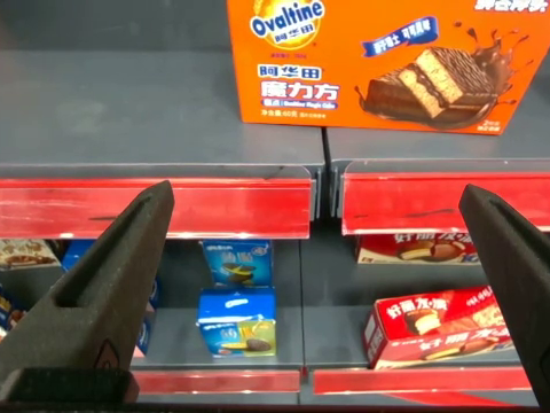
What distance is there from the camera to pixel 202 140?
0.249 meters

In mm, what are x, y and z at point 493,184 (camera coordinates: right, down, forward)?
(134, -14, 222)

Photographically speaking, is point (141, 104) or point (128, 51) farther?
point (128, 51)

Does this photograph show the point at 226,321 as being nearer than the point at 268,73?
No

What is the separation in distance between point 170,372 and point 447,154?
1.623ft

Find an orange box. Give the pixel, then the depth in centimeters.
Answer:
(387, 63), 21.0 centimeters

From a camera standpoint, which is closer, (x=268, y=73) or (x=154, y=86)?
(x=268, y=73)

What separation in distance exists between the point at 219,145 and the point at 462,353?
0.457 metres

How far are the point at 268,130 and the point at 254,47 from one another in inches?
2.19

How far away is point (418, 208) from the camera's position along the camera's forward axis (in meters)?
0.230

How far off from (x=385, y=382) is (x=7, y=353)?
0.559 m

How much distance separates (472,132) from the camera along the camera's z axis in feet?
0.780

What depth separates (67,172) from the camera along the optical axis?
24.1 centimetres

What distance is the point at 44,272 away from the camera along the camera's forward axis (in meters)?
0.653

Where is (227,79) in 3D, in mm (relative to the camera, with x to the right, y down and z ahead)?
(-36, -98, 290)

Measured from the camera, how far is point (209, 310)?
48.1cm

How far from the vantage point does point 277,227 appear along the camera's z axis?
0.244 meters

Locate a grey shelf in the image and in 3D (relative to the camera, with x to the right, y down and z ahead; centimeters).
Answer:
(100,126), at (-12.0, -5.5, 26.2)

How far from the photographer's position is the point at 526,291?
0.086 metres
